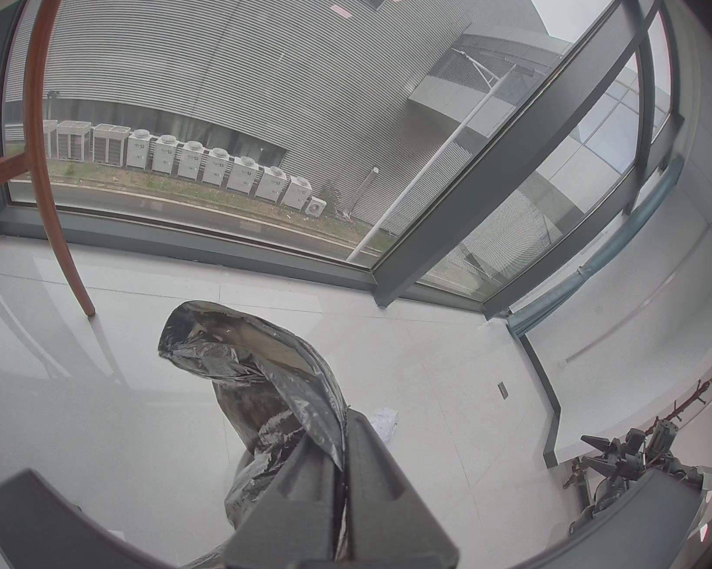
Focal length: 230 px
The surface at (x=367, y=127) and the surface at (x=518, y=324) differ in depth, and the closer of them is the surface at (x=367, y=127).
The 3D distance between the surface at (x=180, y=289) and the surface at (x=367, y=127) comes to 26.3 inches.
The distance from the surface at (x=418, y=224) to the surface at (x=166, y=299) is 34.9 inches.
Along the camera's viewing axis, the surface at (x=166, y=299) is 18.0 inches out.
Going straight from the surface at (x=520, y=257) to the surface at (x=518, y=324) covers 44.9 inches.
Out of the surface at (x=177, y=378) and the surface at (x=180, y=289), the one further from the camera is the surface at (x=180, y=289).
